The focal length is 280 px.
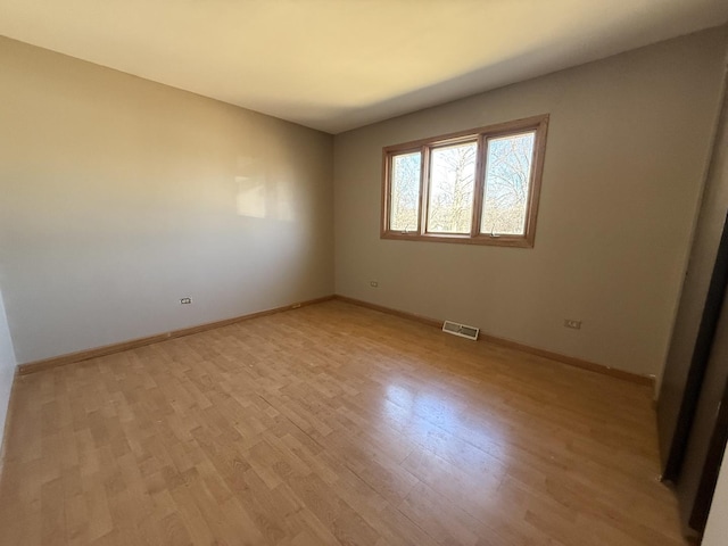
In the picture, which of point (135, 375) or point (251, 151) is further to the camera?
point (251, 151)

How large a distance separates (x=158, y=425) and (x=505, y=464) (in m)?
2.13

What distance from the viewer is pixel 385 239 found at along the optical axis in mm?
4137

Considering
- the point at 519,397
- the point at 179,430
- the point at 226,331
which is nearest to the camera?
the point at 179,430

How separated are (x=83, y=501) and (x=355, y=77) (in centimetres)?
348

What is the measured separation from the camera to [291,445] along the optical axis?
66.3 inches

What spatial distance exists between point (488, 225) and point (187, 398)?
128 inches

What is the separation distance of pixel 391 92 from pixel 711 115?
2517 millimetres

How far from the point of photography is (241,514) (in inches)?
50.3

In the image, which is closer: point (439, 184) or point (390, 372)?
point (390, 372)

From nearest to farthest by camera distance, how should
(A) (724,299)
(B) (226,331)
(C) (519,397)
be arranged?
(A) (724,299)
(C) (519,397)
(B) (226,331)

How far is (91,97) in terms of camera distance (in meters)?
2.53

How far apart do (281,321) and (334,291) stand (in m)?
1.36

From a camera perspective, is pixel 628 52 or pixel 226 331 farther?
pixel 226 331

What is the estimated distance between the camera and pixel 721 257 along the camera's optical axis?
1246mm

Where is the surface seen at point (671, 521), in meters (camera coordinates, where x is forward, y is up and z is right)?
(1.26, -1.11, 1.38)

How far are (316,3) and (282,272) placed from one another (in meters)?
3.11

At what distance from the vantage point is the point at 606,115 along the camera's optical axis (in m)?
2.36

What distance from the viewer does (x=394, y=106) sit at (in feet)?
11.1

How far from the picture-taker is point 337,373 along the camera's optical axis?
2510mm

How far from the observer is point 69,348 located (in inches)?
103

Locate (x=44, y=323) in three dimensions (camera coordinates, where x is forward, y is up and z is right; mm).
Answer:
(2492, -447, -2818)

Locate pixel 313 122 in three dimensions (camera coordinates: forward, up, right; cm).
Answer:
(399, 213, -72)
